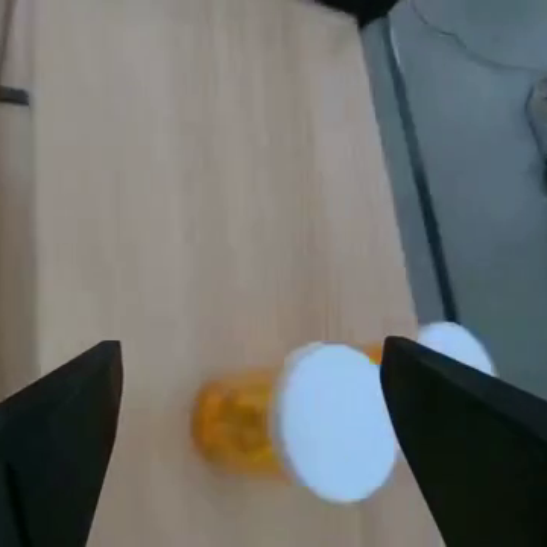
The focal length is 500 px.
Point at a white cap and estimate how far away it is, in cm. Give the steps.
Pixel: (336, 442)
Opposite edges: (311, 346), (350, 502)
Size in pixels = sqrt((350 - 311)^2 + (502 - 346)^2) = 161 px
True size ≈ 4.5 cm
Depth = focal length * true size / size in pixels = 500 * 4.5 / 161 = 14.0 cm
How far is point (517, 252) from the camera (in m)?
1.911
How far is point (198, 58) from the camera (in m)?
0.243
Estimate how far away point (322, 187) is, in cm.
25.9
